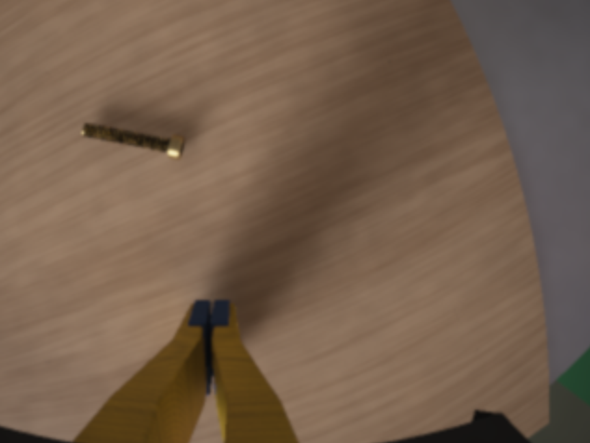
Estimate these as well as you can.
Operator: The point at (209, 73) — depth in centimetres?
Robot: 11.4 cm
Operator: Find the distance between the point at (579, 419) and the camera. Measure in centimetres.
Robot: 36.2 cm
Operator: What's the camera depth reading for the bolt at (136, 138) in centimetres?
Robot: 10.9 cm
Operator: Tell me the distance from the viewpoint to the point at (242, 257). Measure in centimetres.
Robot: 12.5 cm
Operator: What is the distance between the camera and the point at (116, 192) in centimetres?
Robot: 11.6 cm
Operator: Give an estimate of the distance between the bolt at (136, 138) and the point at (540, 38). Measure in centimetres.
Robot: 16.3 cm
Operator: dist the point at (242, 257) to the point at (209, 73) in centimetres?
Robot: 6.1 cm
